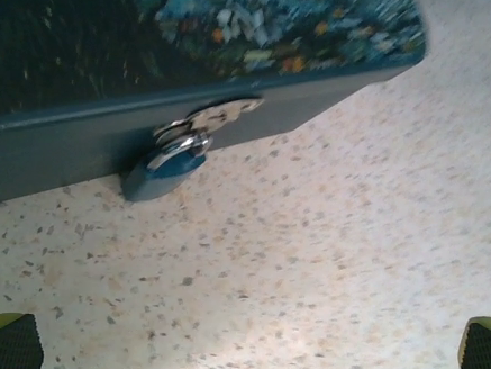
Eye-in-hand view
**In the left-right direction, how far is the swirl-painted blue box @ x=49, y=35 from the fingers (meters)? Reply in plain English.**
About 0.039 m to the left.

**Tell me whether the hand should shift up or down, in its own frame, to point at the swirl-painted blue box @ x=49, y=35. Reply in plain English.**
It's up in the gripper's frame.

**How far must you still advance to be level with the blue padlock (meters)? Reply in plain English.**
About 0.058 m along the axis.

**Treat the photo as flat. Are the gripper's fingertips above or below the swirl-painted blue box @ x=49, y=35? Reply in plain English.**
The gripper's fingertips appear below the swirl-painted blue box @ x=49, y=35 in the photo.

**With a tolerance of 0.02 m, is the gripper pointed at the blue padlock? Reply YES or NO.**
NO

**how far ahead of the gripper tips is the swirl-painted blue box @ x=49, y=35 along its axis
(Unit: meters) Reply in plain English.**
0.021 m in the pointing direction.

